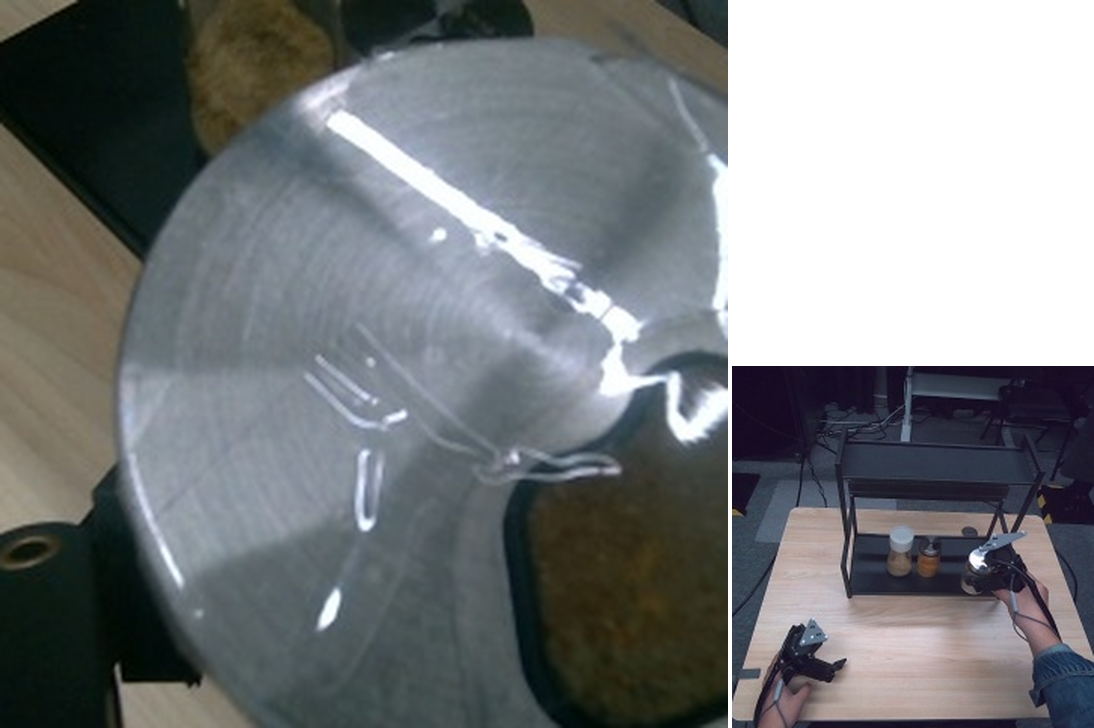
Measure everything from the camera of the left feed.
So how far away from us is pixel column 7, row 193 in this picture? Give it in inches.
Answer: 10.9 in
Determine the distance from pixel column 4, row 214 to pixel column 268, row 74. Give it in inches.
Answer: 5.1 in
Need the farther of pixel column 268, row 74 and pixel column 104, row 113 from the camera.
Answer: pixel column 104, row 113
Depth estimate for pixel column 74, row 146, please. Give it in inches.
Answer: 10.9 in
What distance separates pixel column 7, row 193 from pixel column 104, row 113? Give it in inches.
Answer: 2.1 in
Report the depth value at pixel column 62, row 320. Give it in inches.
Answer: 10.1 in
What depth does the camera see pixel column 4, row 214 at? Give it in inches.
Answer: 10.7 in
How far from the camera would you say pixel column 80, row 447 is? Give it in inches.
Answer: 9.3 in
